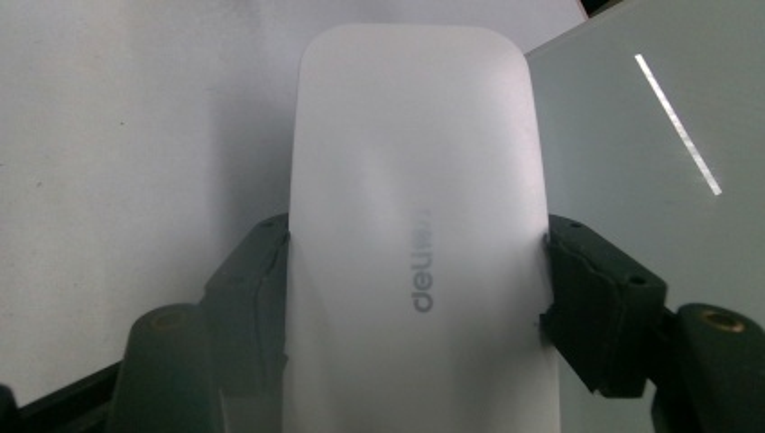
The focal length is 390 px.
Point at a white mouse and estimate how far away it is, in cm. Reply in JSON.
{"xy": [421, 356], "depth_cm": 7.2}
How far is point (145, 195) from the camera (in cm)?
10.5
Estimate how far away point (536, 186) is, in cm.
8.3
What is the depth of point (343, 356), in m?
0.072
